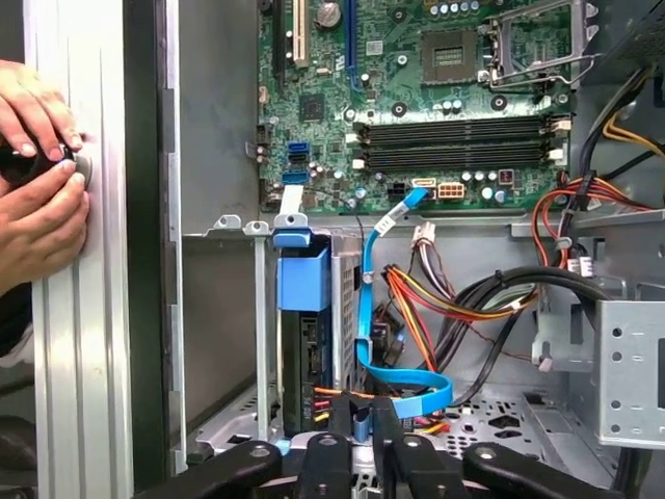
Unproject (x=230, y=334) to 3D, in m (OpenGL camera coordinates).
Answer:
(-0.076, -0.059, -0.306)

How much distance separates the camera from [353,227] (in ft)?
1.134

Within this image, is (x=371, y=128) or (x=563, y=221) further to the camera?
(x=371, y=128)

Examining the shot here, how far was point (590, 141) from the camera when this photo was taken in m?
0.286

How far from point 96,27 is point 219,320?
336 mm

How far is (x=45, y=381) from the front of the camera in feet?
1.421

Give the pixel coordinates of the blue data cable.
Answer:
(366, 301)

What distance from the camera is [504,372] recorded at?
32.7 centimetres

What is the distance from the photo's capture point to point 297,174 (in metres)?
0.341

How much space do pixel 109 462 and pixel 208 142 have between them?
0.352m

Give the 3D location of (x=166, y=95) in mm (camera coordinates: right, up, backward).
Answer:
(-82, 80, -203)

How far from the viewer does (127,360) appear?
1.359 feet

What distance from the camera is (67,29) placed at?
41.4 centimetres

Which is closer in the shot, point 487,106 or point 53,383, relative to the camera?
point 487,106

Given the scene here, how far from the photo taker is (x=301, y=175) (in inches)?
13.46

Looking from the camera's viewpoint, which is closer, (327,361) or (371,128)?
(327,361)

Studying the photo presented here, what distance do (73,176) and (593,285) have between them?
44.0 centimetres

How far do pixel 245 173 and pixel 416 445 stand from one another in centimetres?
27.2
